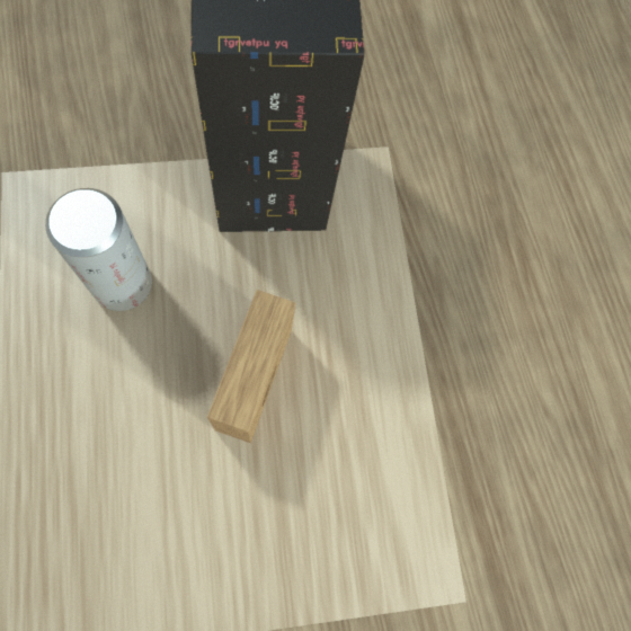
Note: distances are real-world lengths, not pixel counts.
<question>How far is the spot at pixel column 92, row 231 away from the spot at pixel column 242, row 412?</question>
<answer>~16.6 centimetres</answer>
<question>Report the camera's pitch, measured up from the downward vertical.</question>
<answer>~17°</answer>
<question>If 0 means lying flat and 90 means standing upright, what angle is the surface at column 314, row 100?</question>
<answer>~90°</answer>
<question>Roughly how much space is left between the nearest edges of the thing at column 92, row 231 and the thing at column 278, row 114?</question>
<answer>~7.2 centimetres</answer>
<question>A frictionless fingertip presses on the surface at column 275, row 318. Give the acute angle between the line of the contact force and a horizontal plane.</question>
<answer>~90°</answer>
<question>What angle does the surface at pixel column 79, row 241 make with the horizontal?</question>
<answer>~0°</answer>
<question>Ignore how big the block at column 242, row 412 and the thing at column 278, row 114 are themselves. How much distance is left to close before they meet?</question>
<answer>~8.4 centimetres</answer>
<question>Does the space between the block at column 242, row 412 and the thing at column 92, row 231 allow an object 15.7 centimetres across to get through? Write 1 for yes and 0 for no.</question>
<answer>0</answer>
